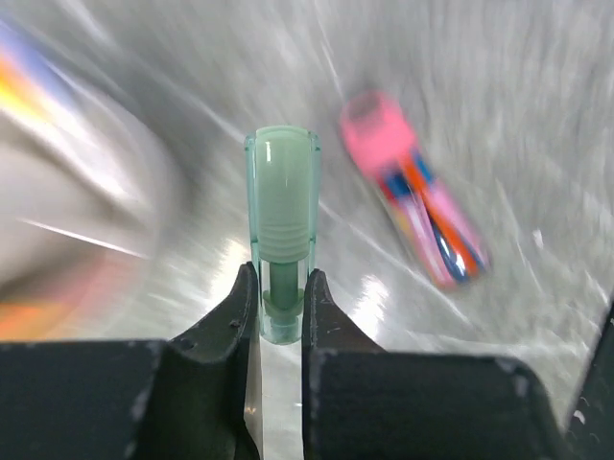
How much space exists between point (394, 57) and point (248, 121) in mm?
113

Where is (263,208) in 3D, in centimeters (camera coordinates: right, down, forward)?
(-1.5, -0.9, 13.5)

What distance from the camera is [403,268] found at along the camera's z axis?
281 millimetres

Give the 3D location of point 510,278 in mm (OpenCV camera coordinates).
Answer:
(157, 35, 285)

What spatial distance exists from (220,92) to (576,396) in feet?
1.19

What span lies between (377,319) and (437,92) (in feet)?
0.57

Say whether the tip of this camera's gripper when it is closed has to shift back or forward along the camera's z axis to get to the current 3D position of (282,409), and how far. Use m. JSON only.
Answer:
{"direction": "back", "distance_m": 0.095}

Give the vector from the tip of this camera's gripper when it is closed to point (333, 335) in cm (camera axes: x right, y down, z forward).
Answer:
(1.2, 0.5, -6.8)

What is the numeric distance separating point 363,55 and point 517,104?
11.9 cm

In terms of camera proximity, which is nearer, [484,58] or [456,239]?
[456,239]

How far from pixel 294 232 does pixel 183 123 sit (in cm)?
16.9

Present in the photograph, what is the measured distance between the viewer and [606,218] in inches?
11.17

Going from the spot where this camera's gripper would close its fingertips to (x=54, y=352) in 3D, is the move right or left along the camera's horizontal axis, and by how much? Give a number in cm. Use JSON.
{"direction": "left", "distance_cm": 1.7}

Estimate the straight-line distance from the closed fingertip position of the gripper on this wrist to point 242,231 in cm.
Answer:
13.2

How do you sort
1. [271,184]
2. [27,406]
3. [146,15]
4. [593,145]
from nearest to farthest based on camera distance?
[27,406]
[271,184]
[146,15]
[593,145]

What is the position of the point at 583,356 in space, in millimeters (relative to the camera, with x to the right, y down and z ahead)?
(220, 98, 294)

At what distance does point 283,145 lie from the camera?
130 mm

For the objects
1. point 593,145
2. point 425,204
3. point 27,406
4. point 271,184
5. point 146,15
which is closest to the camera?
point 27,406

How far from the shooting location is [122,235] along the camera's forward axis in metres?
0.27

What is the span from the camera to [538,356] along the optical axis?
0.29 metres

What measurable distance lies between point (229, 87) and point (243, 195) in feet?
0.25

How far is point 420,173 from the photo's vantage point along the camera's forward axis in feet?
0.78

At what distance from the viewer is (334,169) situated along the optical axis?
27.1 centimetres

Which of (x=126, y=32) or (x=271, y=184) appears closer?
(x=271, y=184)

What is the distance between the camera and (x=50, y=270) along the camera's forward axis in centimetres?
27.0

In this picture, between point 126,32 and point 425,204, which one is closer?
point 425,204

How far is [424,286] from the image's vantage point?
0.928ft
